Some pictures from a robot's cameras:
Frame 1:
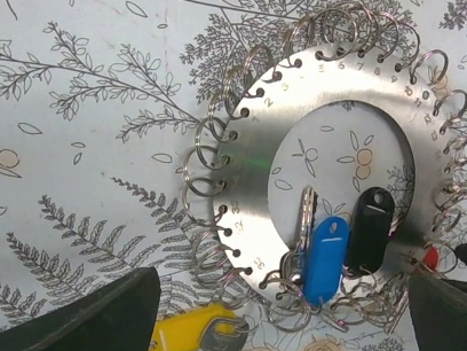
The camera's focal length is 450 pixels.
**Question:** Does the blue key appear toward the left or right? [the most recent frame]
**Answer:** right

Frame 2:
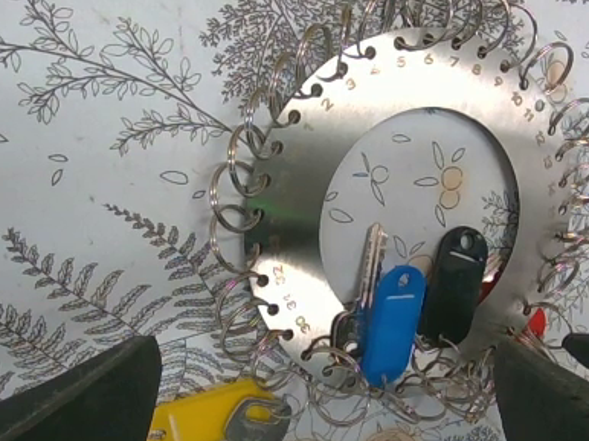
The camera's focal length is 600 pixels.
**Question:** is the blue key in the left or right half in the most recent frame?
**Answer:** right

